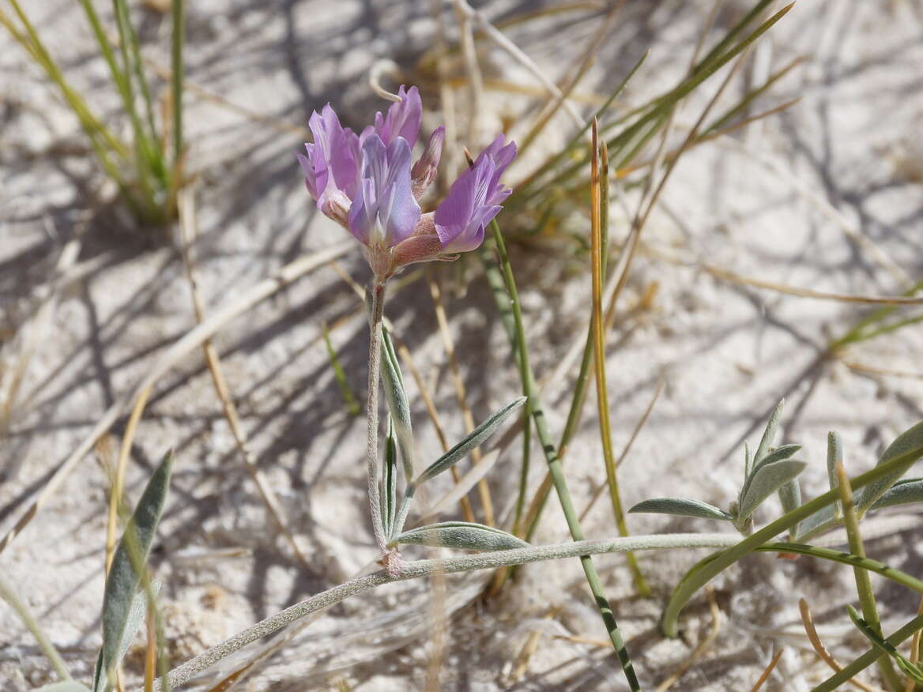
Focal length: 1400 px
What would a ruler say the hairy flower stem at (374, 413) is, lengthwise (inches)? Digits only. 1.1
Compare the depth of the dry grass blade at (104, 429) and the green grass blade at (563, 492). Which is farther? dry grass blade
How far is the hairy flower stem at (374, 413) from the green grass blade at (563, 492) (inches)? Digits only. 1.1
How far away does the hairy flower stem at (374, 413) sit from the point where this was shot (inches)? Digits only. 5.7
